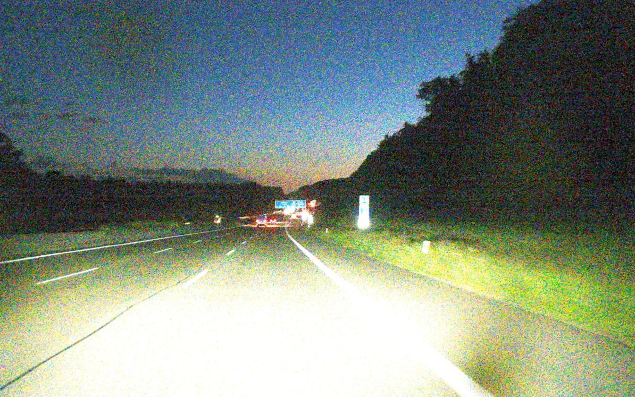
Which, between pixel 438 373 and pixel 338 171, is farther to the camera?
pixel 338 171

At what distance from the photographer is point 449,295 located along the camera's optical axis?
17.3 meters

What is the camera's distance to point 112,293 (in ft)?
53.4

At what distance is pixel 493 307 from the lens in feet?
48.3

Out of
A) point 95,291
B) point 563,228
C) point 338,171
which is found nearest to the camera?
point 95,291

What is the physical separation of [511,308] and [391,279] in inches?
290

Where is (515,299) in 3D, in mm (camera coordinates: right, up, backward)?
(3992, -1949, -15480)

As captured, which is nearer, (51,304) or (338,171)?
(51,304)

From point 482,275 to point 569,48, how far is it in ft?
69.7

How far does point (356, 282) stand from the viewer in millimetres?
20647

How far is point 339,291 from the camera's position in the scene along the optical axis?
58.7 ft

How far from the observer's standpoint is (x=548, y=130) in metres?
43.3

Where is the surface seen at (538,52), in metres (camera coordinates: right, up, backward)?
(11.90, 7.53, -41.88)

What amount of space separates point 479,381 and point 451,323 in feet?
15.0

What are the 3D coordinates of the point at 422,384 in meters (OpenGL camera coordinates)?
(1.03, -1.74, -7.48)

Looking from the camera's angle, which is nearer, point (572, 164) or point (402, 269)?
point (402, 269)

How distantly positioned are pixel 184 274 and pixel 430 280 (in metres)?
7.30

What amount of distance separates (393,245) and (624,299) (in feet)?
73.3

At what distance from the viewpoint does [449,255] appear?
77.1 ft

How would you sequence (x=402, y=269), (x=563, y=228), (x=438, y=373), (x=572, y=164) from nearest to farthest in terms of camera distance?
(x=438, y=373)
(x=563, y=228)
(x=402, y=269)
(x=572, y=164)

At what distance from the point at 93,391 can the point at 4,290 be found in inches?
430

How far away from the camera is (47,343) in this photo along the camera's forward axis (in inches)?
375

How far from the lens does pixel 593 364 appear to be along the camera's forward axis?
29.0 ft
